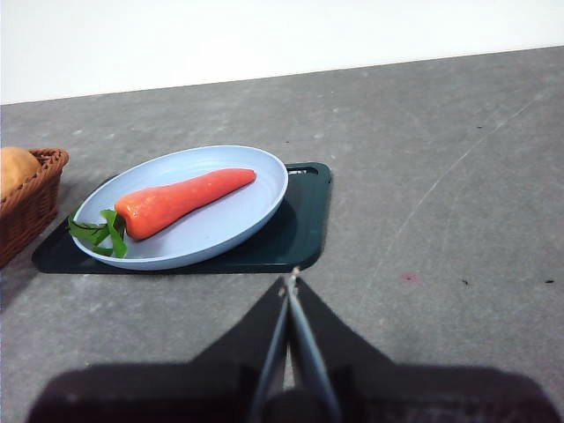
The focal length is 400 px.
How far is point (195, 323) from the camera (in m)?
0.281
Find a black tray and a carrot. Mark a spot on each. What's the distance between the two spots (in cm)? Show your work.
Black tray: at (288, 242), depth ~ 33.0 cm
Carrot: at (147, 209), depth ~ 34.0 cm
Offset in the image plane ~ 12.4 cm
Depth offset = 34.0 - 33.0 = 1.0 cm
Total distance = sqrt(offset in the image plane**2 + depth offset**2) = sqrt(12.4**2 + 1.0**2) = 12.4 cm
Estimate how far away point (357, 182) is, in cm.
39.7
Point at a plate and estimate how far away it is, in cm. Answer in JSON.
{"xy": [220, 225], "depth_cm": 36.0}
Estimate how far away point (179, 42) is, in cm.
73.8
